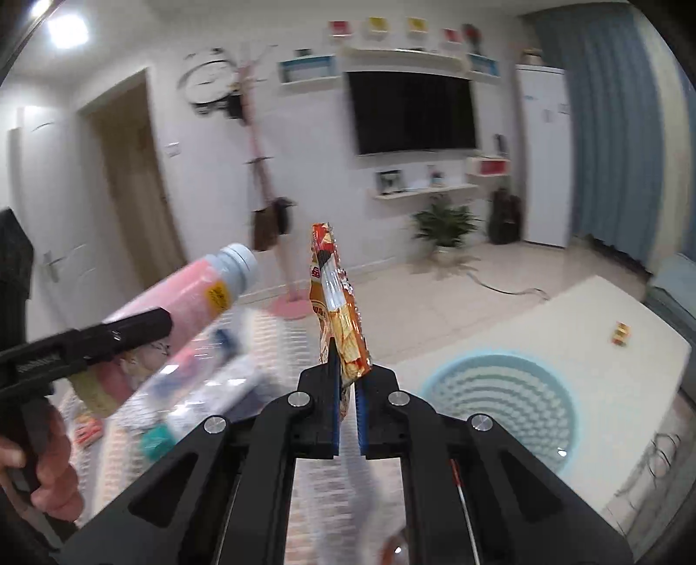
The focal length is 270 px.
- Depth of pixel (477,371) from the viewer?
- approximately 0.41 m
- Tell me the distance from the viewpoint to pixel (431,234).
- approximately 1.90 m
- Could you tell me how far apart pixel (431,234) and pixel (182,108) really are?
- approximately 2.03 m
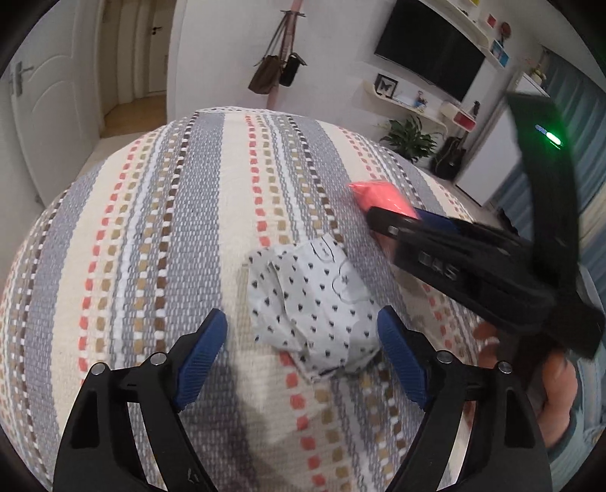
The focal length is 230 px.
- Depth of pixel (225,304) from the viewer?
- approximately 0.13 m
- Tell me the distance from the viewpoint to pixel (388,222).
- approximately 0.16 m
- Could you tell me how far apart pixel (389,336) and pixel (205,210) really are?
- approximately 0.15 m
